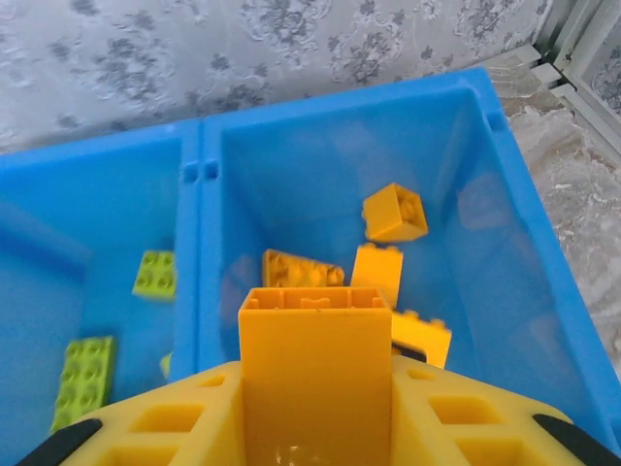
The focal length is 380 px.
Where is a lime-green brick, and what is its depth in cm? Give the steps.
Position in the image: (89, 356)
Edge pixels: (60, 381), (110, 390)
Size in pixels = sqrt((110 - 60)**2 + (390 - 381)**2) = 51 px
True size ~ 3.5 cm
Distance from the camera = focal length * true size / size in pixels = 380 * 3.5 / 51 = 26.1 cm
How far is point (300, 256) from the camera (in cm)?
28.2
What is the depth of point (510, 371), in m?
0.19
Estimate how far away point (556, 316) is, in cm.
14.5
